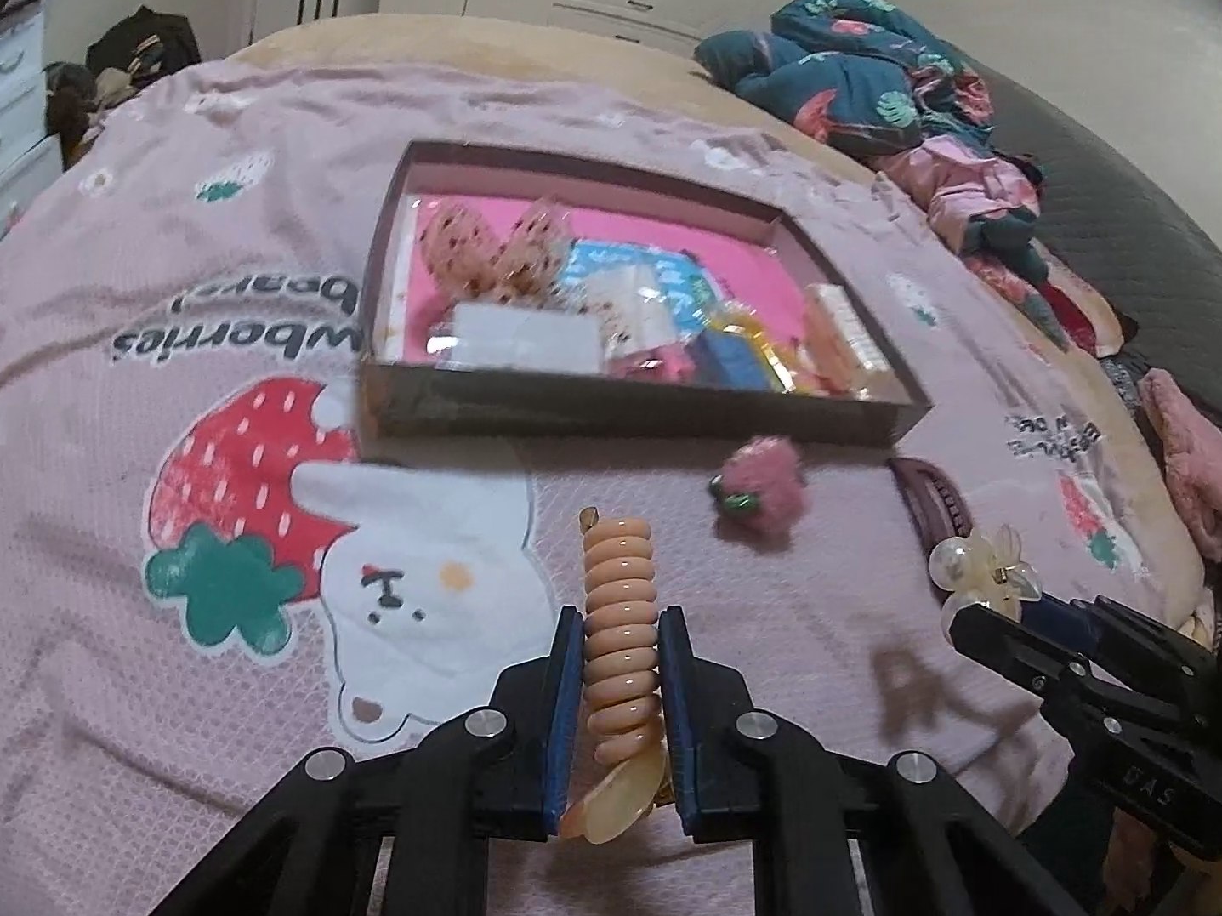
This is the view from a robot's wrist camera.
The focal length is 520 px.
Edge to edge, how wide is the pink fluffy clip near (758, 489)? No need to be exact. Write numbers in words.
Four centimetres.
Could you check which is nearer to the camera, the pink fluffy clip near (758, 489) or the strawberry blanket near (186, 593)?
The strawberry blanket.
Measure the straight-line distance from the strawberry blanket near (186, 593) to the pink fluffy clip near (758, 489). No need to be exact. Write numbers in words.
Twenty-one centimetres.
